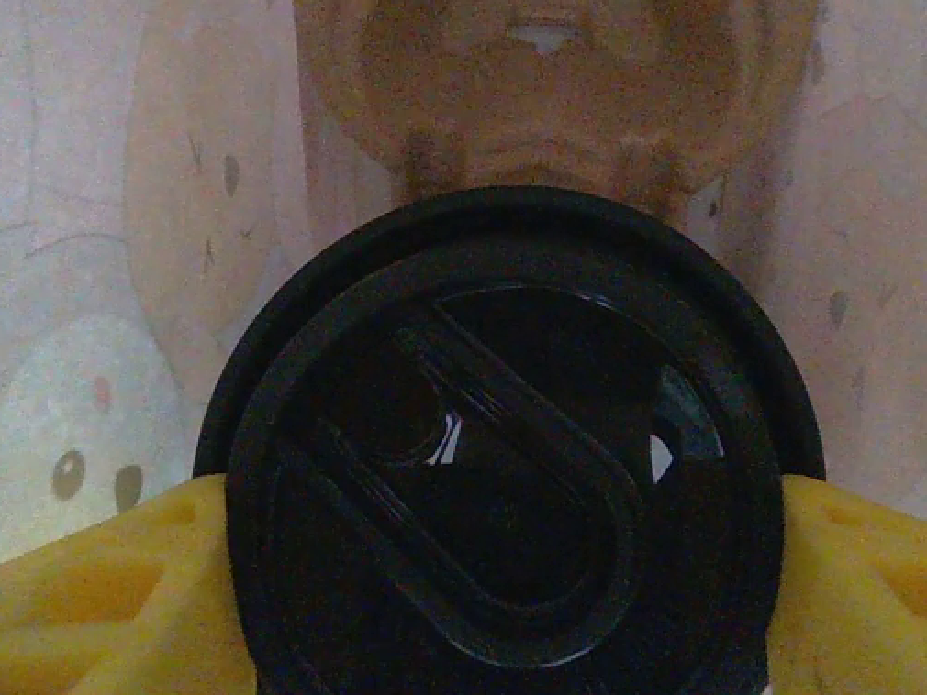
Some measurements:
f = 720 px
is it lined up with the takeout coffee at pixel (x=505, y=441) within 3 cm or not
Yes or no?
Yes
